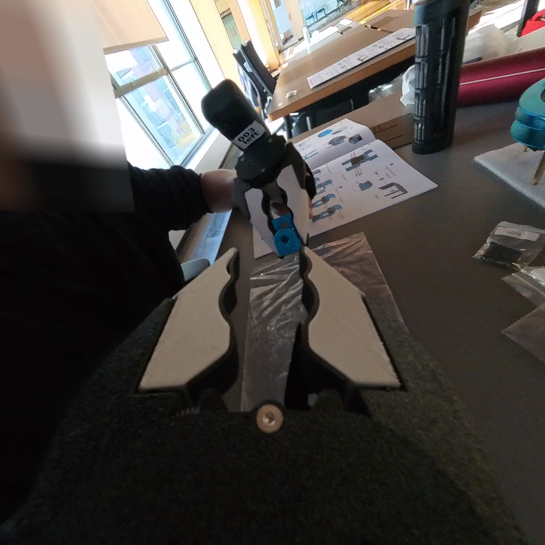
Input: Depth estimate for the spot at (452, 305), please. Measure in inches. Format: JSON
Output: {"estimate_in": 8.5}
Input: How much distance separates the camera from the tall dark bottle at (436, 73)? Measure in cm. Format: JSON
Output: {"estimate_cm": 30.3}
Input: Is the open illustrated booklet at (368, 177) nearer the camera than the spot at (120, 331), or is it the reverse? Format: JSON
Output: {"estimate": "spot at (120, 331)"}
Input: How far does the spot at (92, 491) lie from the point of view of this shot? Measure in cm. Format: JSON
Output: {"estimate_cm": 4.1}
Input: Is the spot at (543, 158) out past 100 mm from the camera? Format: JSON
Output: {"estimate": true}
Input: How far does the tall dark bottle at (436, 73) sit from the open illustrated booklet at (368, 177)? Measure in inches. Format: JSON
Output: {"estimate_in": 5.7}
